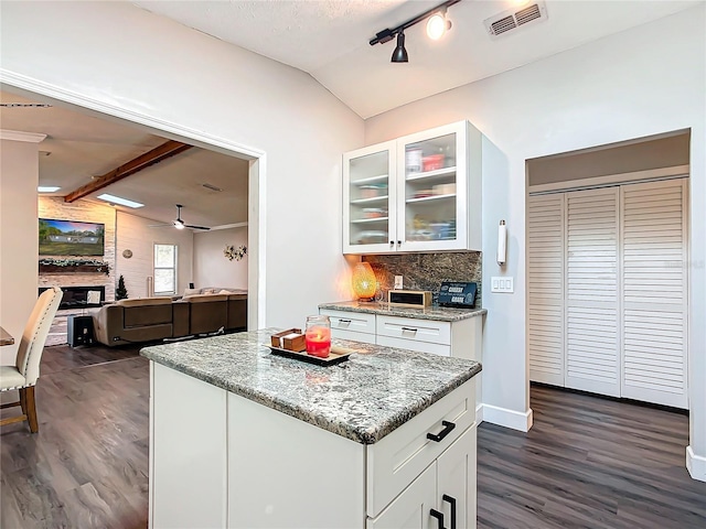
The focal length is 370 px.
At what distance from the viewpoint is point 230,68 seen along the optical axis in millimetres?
2525

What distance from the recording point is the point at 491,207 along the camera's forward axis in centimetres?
291

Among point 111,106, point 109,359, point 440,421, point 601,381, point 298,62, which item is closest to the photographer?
point 440,421

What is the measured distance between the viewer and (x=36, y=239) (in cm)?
412

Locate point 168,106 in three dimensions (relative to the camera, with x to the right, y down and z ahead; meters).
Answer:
(-1.11, -0.95, 2.20)

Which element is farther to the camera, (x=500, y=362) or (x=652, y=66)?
(x=500, y=362)

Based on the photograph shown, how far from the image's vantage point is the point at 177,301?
255 inches

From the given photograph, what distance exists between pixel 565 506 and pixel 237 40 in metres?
3.40

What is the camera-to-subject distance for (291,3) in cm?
214

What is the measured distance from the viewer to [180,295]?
10.2 meters

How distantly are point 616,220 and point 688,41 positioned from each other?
5.05ft

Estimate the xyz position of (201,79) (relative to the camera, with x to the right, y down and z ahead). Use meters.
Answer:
(-0.98, -1.19, 2.37)

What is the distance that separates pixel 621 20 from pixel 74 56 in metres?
3.13

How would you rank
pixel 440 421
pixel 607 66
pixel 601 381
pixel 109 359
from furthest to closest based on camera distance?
pixel 109 359
pixel 601 381
pixel 607 66
pixel 440 421

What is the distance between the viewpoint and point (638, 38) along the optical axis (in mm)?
2303

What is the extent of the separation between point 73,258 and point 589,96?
1008 centimetres

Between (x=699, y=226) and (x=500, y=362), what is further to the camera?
(x=500, y=362)

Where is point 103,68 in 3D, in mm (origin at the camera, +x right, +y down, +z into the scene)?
(-1325, -1038, 1941)

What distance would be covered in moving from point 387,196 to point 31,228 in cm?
400

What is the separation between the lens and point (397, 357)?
1423 mm

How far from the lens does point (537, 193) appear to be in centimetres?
374

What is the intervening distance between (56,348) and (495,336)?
669 cm

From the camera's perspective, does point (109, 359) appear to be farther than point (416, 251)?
Yes
